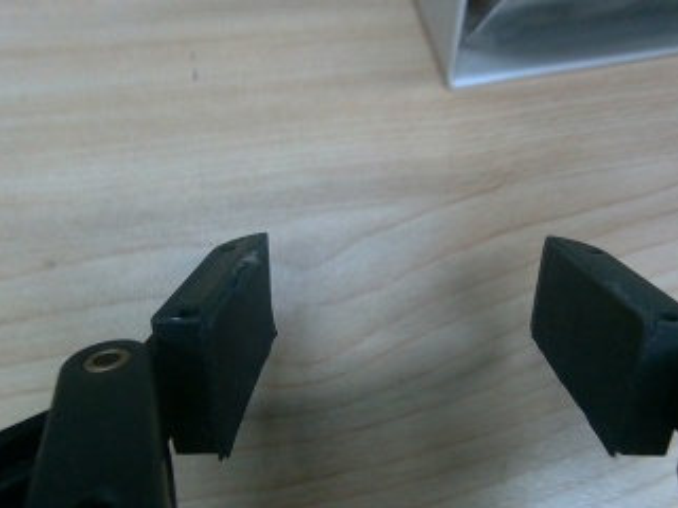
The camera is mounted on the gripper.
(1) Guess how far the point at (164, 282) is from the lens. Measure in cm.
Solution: It's 12.1cm away.
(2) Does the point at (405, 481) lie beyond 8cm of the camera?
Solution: Yes.
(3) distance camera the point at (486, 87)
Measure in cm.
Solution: Looks like 14.3cm.
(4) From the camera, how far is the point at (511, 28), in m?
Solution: The camera is 0.138m from the point at (511, 28).
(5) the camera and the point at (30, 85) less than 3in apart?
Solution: No.
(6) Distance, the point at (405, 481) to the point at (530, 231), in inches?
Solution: About 2.8in.
